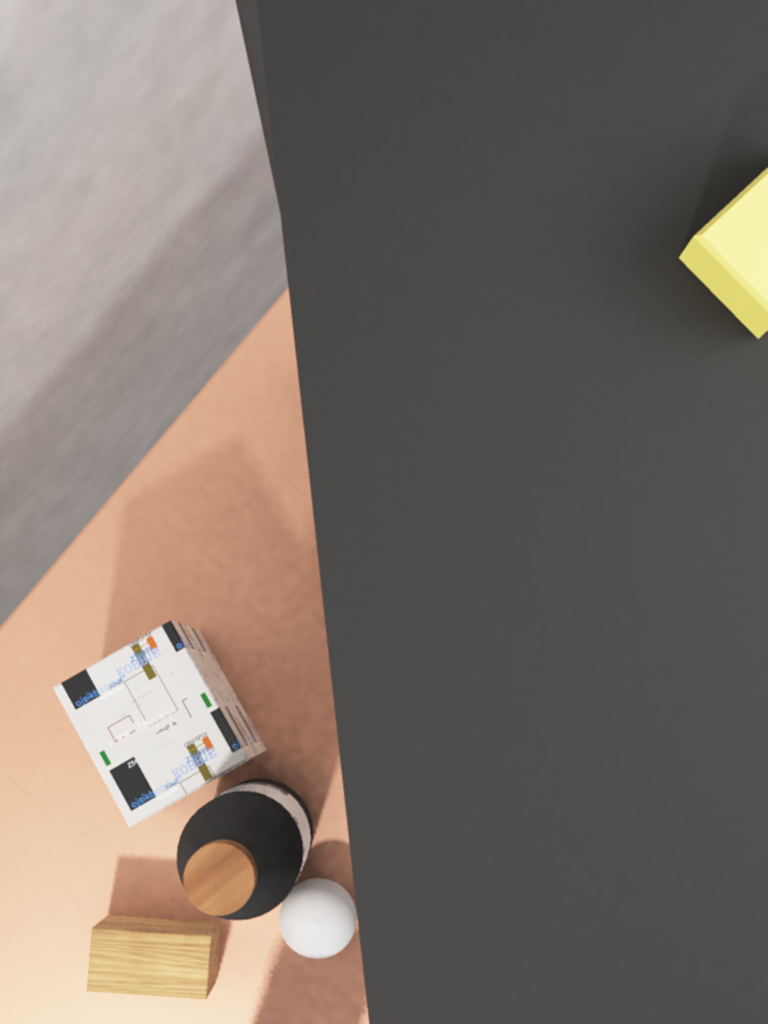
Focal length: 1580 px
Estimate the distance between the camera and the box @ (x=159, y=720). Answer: Approximately 0.779 metres
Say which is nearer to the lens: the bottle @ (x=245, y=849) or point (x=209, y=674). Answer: The bottle @ (x=245, y=849)
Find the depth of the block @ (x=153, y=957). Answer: Approximately 0.839 metres
